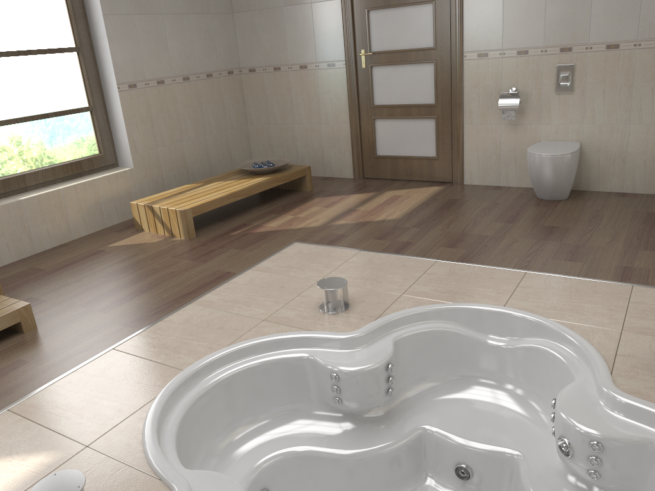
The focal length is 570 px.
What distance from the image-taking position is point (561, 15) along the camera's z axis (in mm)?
4031

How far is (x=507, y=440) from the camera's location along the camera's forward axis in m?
2.37

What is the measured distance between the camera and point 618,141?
4111mm

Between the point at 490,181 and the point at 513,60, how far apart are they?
960mm

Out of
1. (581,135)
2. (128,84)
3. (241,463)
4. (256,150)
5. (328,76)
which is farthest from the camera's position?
(256,150)

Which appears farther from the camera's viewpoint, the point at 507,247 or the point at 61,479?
the point at 507,247

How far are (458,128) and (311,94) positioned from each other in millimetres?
1459

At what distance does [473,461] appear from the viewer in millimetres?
2378

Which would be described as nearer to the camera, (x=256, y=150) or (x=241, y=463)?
(x=241, y=463)

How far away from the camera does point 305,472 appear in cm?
245

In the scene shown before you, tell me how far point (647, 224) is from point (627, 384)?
1885 millimetres

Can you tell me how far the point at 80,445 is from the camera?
1.96 meters

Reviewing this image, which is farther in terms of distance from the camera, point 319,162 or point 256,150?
point 256,150

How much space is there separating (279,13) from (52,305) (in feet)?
11.1

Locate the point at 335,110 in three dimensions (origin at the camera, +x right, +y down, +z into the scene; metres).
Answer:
(0.07, -1.25, 5.24)

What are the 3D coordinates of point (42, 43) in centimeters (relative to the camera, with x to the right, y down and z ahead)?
(-206, -146, 410)

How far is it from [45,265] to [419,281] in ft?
8.15

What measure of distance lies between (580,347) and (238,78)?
4388 millimetres

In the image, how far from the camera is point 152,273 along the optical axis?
11.3 ft

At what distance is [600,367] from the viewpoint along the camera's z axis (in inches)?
82.6

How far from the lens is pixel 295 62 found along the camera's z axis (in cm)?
529

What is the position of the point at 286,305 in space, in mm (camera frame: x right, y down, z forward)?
(-209, 303, 2878)

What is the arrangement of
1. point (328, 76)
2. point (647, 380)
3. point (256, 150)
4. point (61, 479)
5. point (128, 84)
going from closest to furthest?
point (61, 479), point (647, 380), point (128, 84), point (328, 76), point (256, 150)
